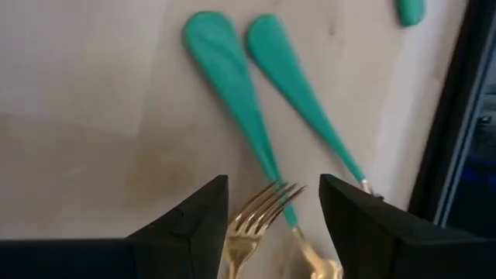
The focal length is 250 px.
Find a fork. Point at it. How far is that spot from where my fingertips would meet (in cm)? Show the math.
Where the fingertips would meet: pixel (272, 183), depth ≈ 10.9 cm
Fork: pixel (262, 209), depth ≈ 12.8 cm
Ahead = object depth - fingertip depth = 12.8 - 10.9 = 1.9 cm
Right of the fingertips ≈ -0.3 cm
Down from the fingertips ≈ 1.7 cm
Total distance = √(ahead² + right² + down²) = √(1.9² + (-0.3)² + 1.7²) = 2.6 cm
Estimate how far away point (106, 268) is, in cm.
3.6
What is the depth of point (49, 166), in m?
0.088
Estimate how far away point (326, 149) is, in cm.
14.9
